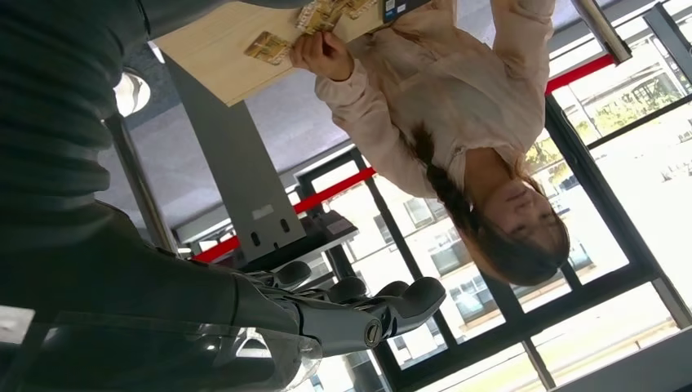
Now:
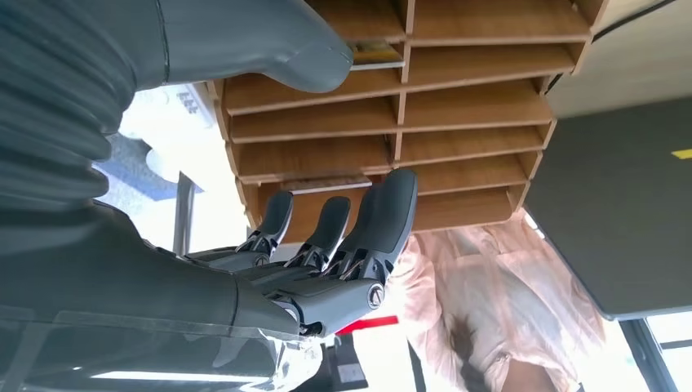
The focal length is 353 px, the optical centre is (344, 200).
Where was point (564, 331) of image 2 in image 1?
[505, 111]
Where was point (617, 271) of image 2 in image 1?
out of view
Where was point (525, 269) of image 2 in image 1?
[461, 68]
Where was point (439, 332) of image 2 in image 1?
[401, 149]
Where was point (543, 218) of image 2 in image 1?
out of view
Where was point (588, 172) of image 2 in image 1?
out of view
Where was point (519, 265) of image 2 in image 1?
[455, 66]
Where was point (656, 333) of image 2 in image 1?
[582, 139]
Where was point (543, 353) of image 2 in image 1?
[490, 135]
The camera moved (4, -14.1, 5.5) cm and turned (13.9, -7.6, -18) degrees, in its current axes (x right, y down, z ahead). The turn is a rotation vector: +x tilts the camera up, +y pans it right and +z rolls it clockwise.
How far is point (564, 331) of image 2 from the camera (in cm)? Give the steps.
Match in image 1: (505, 111)
Lens distortion: small
Without the rotation = (505, 111) rotated by (-13.9, 7.6, 18) degrees = (570, 258)
Shift in y = 258 - 331 = -73 px
Pixels from centre = 258 - 200 = 58 px
Depth = (focal length × move down - pixels from centre × move ahead) / shift = (353 × (-14.1) - 58 × 5.5) / (-73) = (-4977.3 - 319) / (-73) = -5296.3 / (-73) = 72.6 cm
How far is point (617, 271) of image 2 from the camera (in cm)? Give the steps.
Match in image 1: out of view, so can't triangulate
Depth ≈ 21.8 cm
